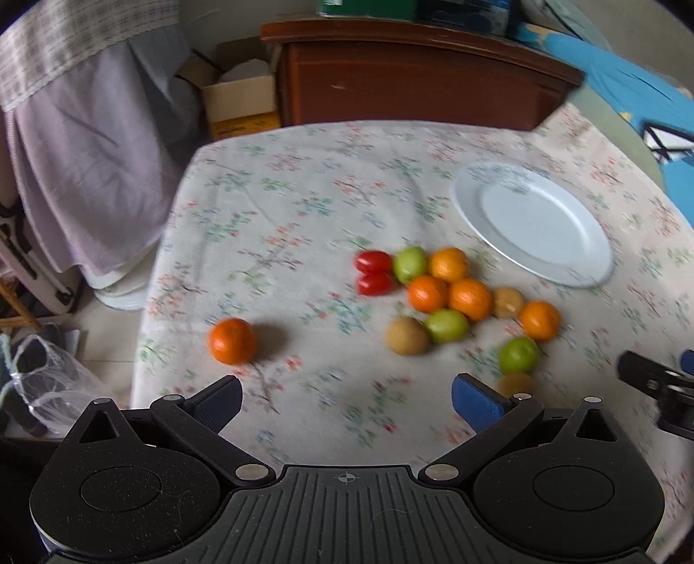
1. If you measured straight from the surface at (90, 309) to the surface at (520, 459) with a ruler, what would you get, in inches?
Close to 34.1 inches.
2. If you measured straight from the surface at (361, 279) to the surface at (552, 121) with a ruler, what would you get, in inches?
Close to 17.4 inches.
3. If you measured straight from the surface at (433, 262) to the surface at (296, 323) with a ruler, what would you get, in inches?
Close to 4.5 inches.
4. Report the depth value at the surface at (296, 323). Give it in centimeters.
23.0 centimeters from the camera.
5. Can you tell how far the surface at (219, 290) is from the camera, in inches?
9.7 inches or so.
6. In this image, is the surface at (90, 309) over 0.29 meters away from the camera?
Yes
